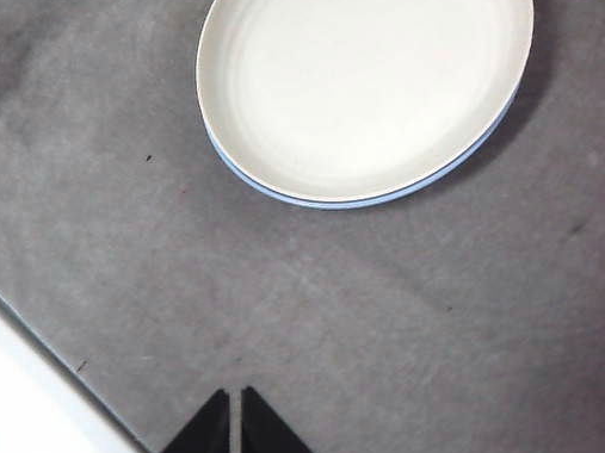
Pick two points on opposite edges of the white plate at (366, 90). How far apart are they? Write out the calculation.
Actual size ≈ 19.0 cm
Opposite edges: (198, 101), (512, 101)
Size in the image = 512 - 198 = 314 px
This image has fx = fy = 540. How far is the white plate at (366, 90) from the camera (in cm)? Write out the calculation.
Depth = focal length * actual size / size in the image = 540 * 19.0 / 314 = 32.7 cm
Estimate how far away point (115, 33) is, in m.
0.440
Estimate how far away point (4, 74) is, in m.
0.470
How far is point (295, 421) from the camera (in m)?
0.318
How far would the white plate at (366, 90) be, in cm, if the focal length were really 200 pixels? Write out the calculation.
Depth = focal length * actual size / size in the image = 200 * 19.0 / 314 = 12.1 cm
